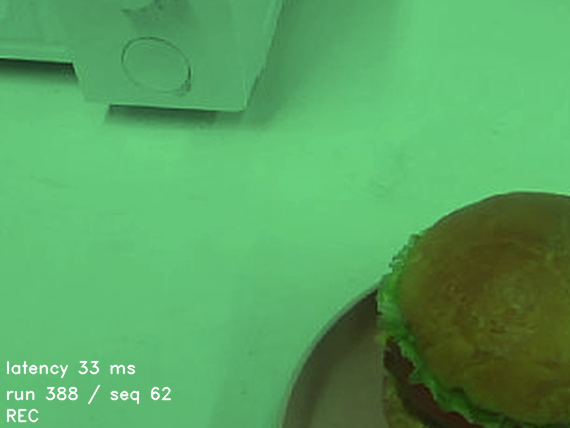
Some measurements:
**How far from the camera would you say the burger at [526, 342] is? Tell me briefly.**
Roughly 32.0 cm.

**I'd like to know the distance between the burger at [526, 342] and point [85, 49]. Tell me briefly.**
Looks like 30.3 cm.

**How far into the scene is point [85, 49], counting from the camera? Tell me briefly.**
About 51.8 cm from the camera.

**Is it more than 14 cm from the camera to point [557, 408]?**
yes

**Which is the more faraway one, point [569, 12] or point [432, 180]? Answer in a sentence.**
Point [569, 12], it's more distant.

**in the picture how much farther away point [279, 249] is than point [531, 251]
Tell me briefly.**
Looks like 13.9 cm.

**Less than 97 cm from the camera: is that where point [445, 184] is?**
yes

